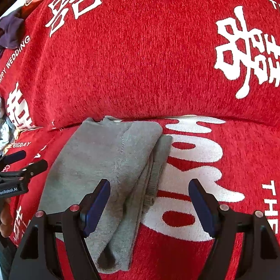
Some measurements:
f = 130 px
does the spot at <176, 53> sit closer to the lens than the spot at <85, 50> does
Return JSON.
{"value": true}

State how much farther from the camera the spot at <46, 147> is than the spot at <175, 170>. Give it in cm. Return JSON.
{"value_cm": 17.3}

Which one is more distant from the lens: the spot at <202, 249> or the spot at <220, 137>? Return JSON.
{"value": "spot at <220, 137>"}

Distance from camera to the spot at <111, 185>: does it exceed 9 centimetres? Return JSON.
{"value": true}

